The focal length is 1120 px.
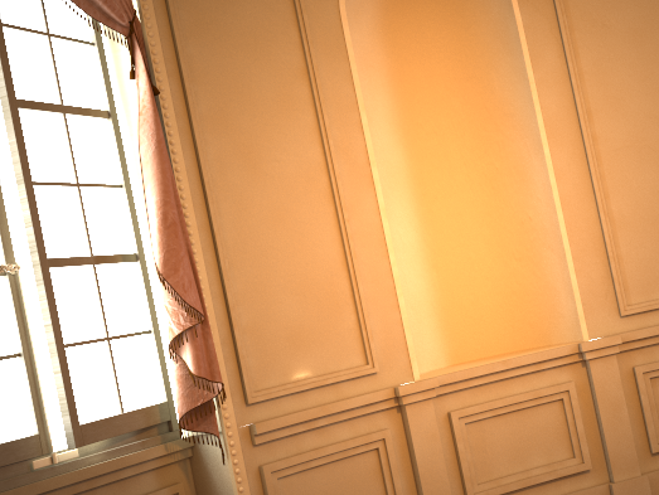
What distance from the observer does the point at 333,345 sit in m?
5.09

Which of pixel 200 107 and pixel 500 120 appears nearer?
pixel 200 107

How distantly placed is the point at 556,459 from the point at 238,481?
5.49ft

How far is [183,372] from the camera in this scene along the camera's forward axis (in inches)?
183

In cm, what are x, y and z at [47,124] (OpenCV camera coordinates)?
(-110, -48, 454)

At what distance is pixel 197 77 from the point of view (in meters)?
4.93

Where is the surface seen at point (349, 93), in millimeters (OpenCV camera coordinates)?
(99, -729, 5328)

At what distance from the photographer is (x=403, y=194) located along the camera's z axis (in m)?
5.84

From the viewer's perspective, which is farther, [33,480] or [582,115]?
[582,115]

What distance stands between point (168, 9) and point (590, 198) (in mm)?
2262

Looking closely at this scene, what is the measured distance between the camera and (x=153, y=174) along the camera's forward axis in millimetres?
4632

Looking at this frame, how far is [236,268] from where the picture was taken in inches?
192

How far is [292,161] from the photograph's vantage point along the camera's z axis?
5.13 meters

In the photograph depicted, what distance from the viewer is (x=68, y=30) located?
479 cm

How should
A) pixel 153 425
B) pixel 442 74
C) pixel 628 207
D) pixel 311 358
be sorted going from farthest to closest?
pixel 442 74, pixel 628 207, pixel 311 358, pixel 153 425

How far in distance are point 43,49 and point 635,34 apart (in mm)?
2923

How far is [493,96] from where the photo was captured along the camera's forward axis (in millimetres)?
5860

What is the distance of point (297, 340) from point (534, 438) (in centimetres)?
133

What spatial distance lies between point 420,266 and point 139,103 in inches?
70.8

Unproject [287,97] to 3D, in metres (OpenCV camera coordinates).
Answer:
(-0.19, -0.69, 5.17)

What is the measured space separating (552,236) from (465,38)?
117 cm

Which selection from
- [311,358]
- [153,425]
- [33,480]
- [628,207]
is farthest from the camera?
[628,207]
